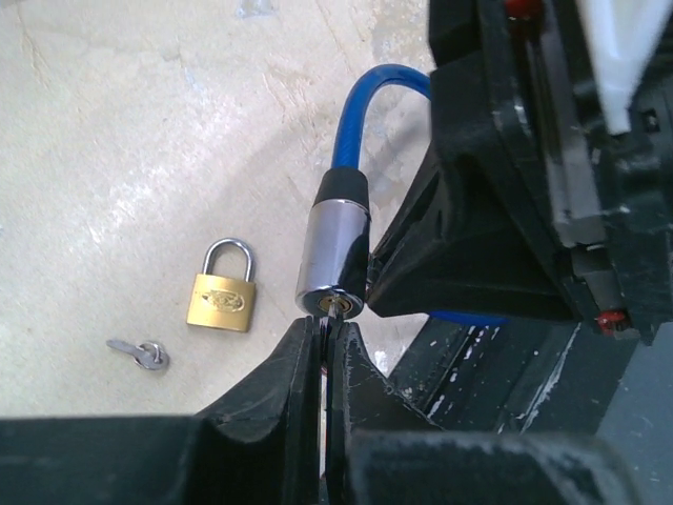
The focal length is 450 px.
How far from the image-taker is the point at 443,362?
0.312m

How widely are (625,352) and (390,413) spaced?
1.129 ft

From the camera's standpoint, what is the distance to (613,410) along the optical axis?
1.067 ft

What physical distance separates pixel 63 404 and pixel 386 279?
20.4 centimetres

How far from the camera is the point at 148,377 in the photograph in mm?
266

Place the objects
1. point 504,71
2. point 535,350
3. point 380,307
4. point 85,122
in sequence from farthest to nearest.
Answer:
point 535,350, point 85,122, point 380,307, point 504,71

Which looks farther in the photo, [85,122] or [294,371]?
[85,122]

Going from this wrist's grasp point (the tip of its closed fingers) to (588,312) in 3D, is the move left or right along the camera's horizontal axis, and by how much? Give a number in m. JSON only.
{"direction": "right", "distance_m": 0.073}

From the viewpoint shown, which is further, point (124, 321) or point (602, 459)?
point (124, 321)

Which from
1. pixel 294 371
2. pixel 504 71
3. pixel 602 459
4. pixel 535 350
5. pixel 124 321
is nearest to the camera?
pixel 602 459

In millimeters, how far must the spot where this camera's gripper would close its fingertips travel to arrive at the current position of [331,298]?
12

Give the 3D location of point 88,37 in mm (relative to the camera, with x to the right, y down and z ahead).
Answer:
(-167, -145, 309)

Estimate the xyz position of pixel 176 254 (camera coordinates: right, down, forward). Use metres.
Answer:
(-0.100, 0.001, 0.287)

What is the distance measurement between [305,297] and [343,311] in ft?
0.047

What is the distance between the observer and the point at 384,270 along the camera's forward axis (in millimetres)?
169

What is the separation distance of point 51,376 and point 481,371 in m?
0.267

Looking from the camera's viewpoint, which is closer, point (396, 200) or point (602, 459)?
point (602, 459)

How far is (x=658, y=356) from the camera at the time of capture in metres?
0.346

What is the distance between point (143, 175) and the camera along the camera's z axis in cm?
29.5

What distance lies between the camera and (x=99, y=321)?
26.7 centimetres

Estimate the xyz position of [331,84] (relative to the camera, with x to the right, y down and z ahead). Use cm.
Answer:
(-0.3, -12.8, 34.6)

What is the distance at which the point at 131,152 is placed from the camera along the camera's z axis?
11.67 inches

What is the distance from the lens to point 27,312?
259mm

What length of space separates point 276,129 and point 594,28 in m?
0.280

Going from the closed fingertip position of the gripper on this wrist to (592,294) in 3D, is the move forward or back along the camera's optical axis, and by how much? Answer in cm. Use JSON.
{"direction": "back", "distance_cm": 3.5}

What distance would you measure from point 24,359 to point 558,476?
0.295 m

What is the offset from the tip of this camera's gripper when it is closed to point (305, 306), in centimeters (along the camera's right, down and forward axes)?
(-0.8, -0.7, 1.1)
